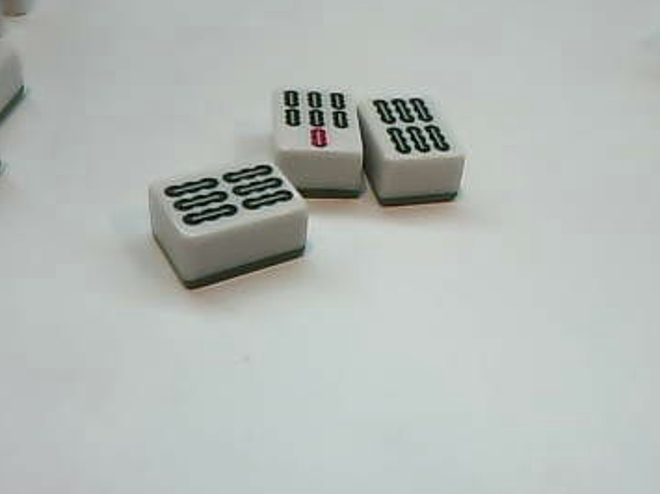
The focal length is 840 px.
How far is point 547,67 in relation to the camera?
41.3cm

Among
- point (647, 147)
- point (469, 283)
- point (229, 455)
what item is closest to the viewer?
point (229, 455)

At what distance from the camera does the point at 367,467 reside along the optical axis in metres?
0.23

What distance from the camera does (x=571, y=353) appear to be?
267 mm

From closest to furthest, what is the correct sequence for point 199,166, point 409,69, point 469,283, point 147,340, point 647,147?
1. point 147,340
2. point 469,283
3. point 199,166
4. point 647,147
5. point 409,69

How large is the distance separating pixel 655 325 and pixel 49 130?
23.6cm

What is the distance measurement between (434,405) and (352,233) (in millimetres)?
80

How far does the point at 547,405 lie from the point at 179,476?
0.11 metres

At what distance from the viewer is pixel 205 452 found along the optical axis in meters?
0.23

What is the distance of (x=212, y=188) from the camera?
0.28 meters

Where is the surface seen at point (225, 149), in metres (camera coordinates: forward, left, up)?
(0.338, 0.041, 0.038)

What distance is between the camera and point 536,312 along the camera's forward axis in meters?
0.28

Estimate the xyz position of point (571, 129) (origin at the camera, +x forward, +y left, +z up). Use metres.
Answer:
(0.372, -0.109, 0.054)

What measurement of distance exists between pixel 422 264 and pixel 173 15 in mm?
201

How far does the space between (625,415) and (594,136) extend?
0.16 meters

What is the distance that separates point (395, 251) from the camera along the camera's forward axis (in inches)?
11.77

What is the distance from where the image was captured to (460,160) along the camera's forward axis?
1.024ft

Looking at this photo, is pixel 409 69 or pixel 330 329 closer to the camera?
pixel 330 329

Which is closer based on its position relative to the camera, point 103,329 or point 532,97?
point 103,329

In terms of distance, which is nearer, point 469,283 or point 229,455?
point 229,455

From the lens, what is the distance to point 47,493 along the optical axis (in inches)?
8.71

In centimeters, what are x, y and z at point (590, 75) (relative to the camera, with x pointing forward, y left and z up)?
(41.2, -13.0, 8.7)

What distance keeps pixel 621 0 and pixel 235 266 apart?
32.6cm
